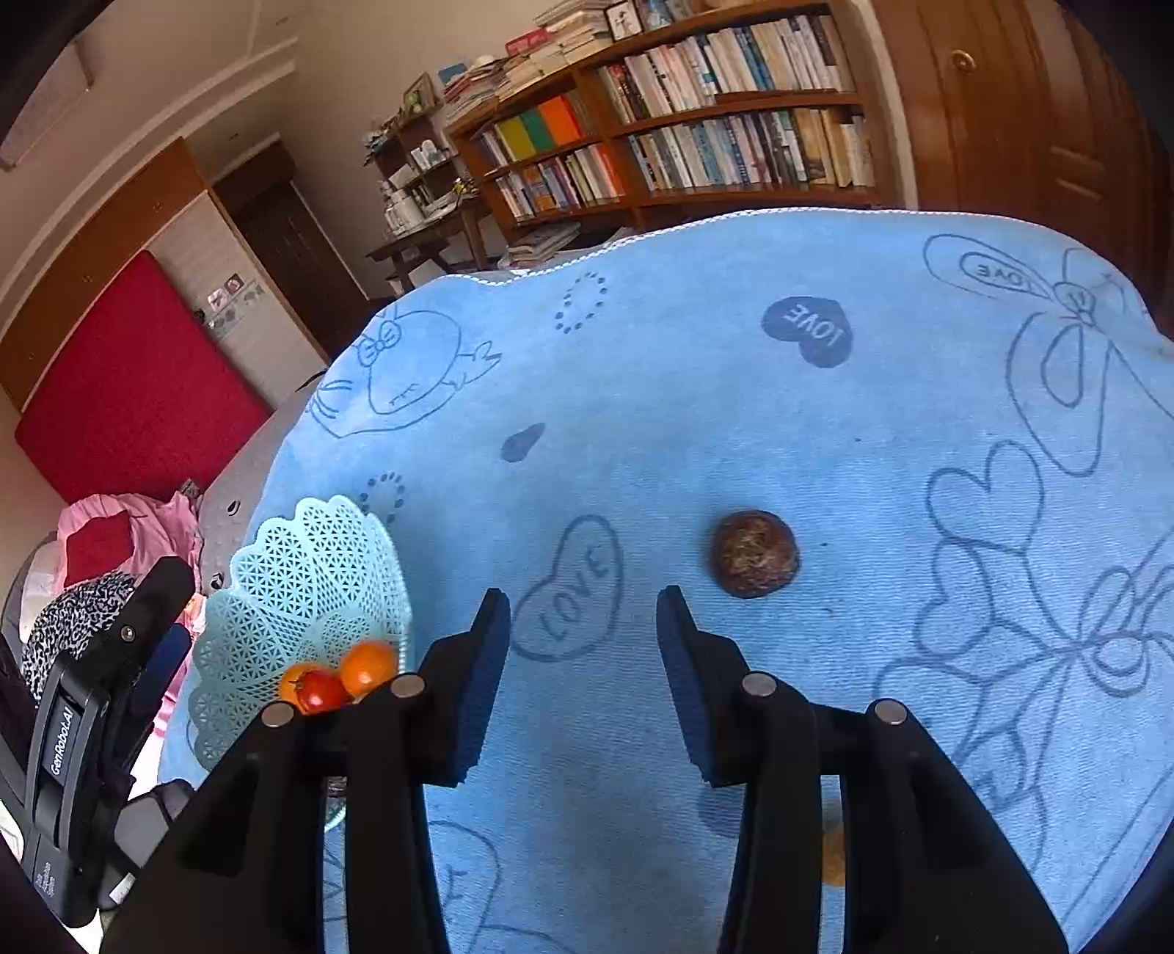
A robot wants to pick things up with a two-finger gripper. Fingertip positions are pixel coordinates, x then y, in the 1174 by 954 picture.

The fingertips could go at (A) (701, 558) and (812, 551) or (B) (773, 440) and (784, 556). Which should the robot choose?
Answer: A

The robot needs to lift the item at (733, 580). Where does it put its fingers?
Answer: [[690, 568], [820, 544]]

